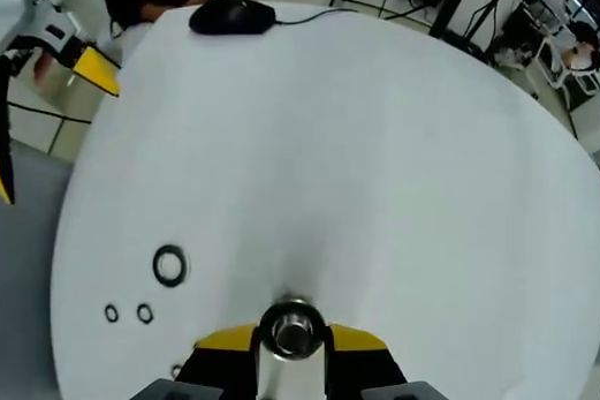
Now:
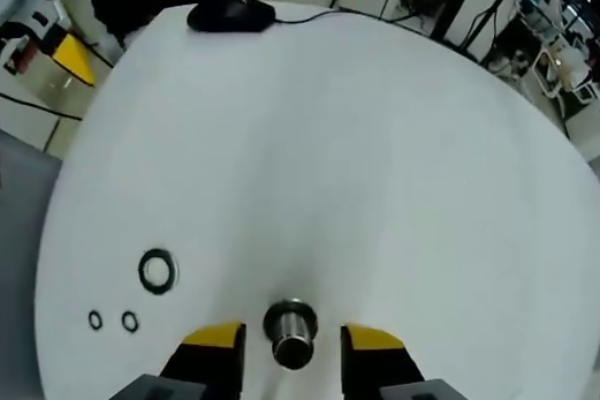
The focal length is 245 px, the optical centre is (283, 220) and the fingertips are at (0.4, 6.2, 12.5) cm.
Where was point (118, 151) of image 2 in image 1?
[128, 154]
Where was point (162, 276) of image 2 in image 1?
[174, 270]
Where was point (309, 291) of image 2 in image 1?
[309, 286]
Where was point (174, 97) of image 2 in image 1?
[181, 101]
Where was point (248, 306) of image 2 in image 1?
[254, 299]
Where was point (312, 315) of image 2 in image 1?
[313, 312]
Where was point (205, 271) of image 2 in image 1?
[214, 265]
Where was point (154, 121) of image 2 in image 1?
[163, 125]
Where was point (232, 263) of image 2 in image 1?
[238, 258]
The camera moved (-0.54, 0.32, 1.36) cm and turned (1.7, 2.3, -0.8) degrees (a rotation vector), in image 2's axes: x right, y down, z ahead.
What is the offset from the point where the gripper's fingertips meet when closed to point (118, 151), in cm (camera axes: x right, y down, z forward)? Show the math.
Match in image 1: (128, 154)
Lens distortion: too large to triangulate
Depth ~ 18.6 cm
Right of the camera ~ -15.6 cm
Down from the camera ~ -6.5 cm
From the fingertips = (right, down, depth) - fingertips = (-15.6, -6.5, 18.6) - (0.4, 6.2, 12.5) = (-16.0, -12.7, 6.1) cm
Would closing now pinch that exact spot? no
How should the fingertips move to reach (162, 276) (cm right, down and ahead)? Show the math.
Match in image 1: (174, 270)
Lens distortion: too large to triangulate
Depth ~ 16.5 cm
Right of the camera ~ -9.1 cm
Down from the camera ~ 4.2 cm
From the fingertips = (right, down, depth) - fingertips = (-9.1, 4.2, 16.5) - (0.4, 6.2, 12.5) = (-9.5, -2.0, 4.0) cm
Would closing now pinch that exact spot? no
